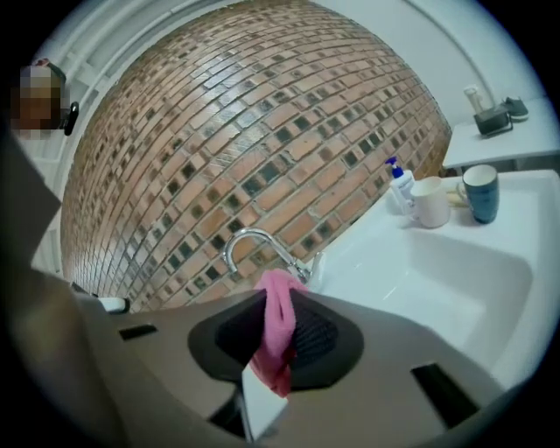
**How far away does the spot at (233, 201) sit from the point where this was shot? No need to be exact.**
About 0.38 metres from the camera.

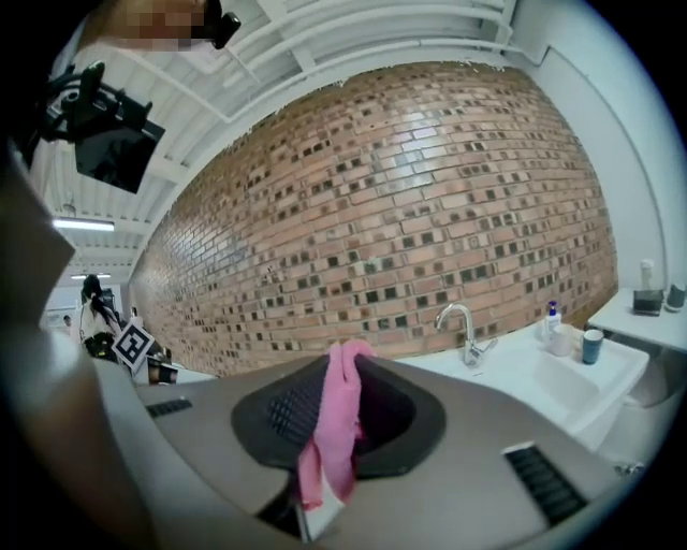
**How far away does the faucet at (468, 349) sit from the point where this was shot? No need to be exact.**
About 0.49 metres from the camera.

